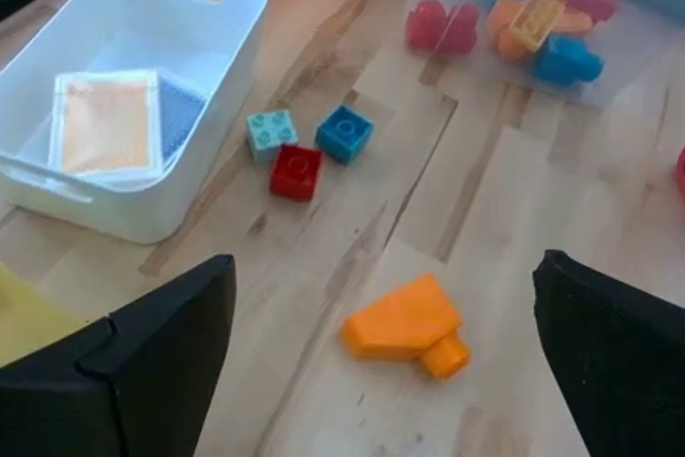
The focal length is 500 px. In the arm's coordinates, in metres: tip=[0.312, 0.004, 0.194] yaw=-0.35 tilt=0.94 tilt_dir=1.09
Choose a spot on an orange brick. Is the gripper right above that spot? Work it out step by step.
Orange brick: at (405, 323)
Where the gripper would land: (292, 416)
Gap right in the picture ≈ 0.063 m
Gap up in the picture ≈ 0.047 m
Picture right, in the arm's axes = (cos(yaw), sin(yaw)) = (cos(-0.35), sin(-0.35)) = (0.939, -0.343)
Picture up, in the arm's axes = (-sin(yaw), cos(yaw)) = (0.343, 0.939)
Move = gap right · picture right + gap up · picture up = 0.063 · (0.939, -0.343) + 0.047 · (0.343, 0.939) = (0.075, 0.023) m
Target = tip + move = (0.312, 0.004) + (0.075, 0.023) = (0.387, 0.027) m
Length of the move = √(0.075² + 0.023²) = 0.078 m
Lined up (within 0.02 m)? 0.078 ≥ 0.02, so no
